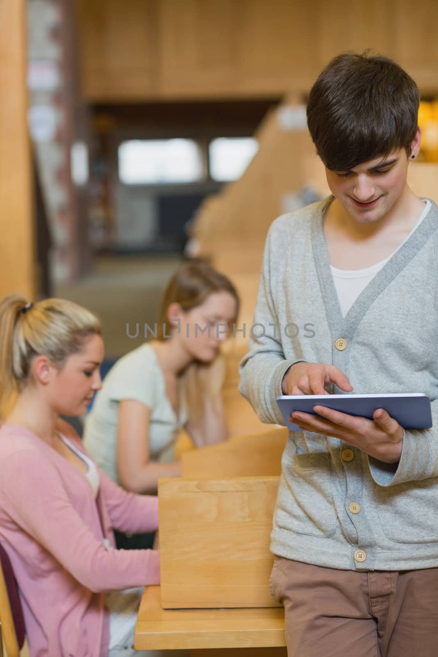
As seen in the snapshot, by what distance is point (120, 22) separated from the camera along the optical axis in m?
9.59

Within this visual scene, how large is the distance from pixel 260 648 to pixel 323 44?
30.0 feet

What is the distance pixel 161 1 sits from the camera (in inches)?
377

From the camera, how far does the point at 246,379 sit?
1270 mm

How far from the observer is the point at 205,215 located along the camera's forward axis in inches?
288

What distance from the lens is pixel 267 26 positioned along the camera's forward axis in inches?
377

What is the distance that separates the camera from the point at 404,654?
117 cm

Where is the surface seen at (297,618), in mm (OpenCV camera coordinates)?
(124, 455, 1198)

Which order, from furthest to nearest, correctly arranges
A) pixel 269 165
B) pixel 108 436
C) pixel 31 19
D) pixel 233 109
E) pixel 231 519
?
pixel 233 109
pixel 31 19
pixel 269 165
pixel 108 436
pixel 231 519

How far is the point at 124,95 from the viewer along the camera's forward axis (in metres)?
9.75

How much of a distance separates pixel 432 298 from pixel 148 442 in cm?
118

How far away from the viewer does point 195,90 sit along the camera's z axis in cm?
976

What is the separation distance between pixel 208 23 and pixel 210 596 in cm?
925

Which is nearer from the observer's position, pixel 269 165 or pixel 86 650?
pixel 86 650

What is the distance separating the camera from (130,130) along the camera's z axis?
15.4 m

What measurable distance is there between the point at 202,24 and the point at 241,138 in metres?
6.65

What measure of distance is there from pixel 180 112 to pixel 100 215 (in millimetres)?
3581

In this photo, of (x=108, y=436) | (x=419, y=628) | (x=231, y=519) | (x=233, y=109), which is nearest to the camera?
(x=419, y=628)

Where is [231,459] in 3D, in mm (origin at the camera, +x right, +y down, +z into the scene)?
(27, 282, 1646)

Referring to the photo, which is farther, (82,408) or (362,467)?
(82,408)

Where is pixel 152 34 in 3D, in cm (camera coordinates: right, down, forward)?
(-84, -370, 960)

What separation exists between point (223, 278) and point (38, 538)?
1.03 metres
